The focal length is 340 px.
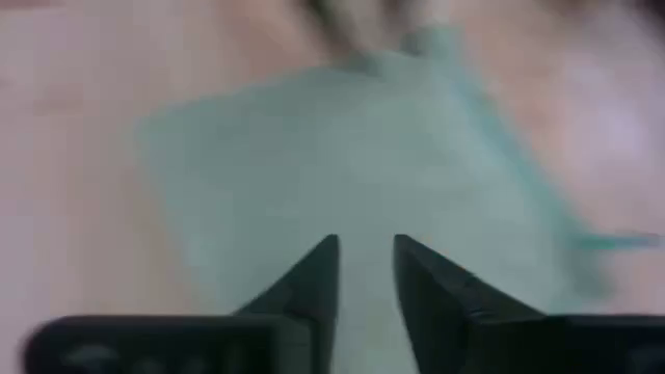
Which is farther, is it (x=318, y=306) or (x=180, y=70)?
(x=180, y=70)

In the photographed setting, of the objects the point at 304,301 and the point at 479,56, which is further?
the point at 479,56

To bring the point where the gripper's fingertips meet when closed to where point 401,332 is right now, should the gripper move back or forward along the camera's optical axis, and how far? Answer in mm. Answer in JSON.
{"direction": "forward", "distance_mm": 59}

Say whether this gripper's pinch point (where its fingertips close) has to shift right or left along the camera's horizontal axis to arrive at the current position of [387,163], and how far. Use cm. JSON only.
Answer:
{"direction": "right", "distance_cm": 2.2}

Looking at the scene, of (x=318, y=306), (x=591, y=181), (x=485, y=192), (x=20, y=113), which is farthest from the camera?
(x=591, y=181)

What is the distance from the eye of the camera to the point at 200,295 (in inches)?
6.09

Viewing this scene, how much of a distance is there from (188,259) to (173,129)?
7.1cm

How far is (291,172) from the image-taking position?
187 millimetres

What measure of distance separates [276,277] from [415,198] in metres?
0.091

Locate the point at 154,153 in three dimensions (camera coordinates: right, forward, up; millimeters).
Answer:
(-93, 174, 19)

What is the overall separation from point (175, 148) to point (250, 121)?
4.3 cm

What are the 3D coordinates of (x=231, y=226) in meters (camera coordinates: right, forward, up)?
(-0.051, 0.169, -0.018)

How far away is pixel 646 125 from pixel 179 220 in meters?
0.353

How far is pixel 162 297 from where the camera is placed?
151 mm

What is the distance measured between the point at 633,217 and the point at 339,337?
0.222m

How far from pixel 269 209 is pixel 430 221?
92 millimetres

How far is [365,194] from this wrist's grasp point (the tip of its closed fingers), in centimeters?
8.5

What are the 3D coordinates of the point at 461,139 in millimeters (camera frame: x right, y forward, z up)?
(85, 223, 33)

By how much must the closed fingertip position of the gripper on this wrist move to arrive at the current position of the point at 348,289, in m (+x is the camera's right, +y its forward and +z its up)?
(-0.003, 0.061, -0.032)

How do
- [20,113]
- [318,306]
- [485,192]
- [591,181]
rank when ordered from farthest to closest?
[591,181] > [485,192] > [20,113] > [318,306]

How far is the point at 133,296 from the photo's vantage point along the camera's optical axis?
0.487 feet

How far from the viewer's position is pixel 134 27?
0.199 m

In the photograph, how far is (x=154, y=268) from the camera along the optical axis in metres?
0.154

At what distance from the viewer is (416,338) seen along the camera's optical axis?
0.282ft

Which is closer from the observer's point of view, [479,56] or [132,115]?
[132,115]

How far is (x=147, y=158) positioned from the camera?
6.77 inches

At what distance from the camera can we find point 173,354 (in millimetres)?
36
